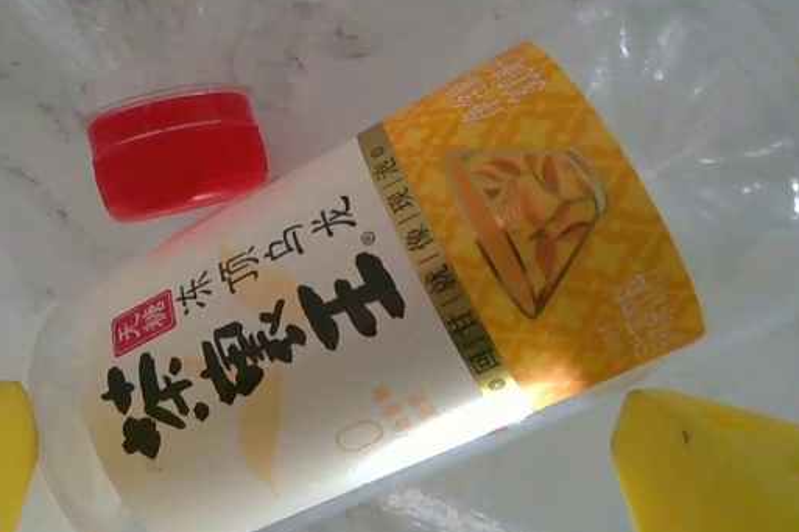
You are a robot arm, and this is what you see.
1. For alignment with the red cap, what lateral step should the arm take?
Left 1.1in.
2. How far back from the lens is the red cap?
4.2in.
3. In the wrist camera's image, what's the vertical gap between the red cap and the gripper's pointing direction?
Up 1.3in.
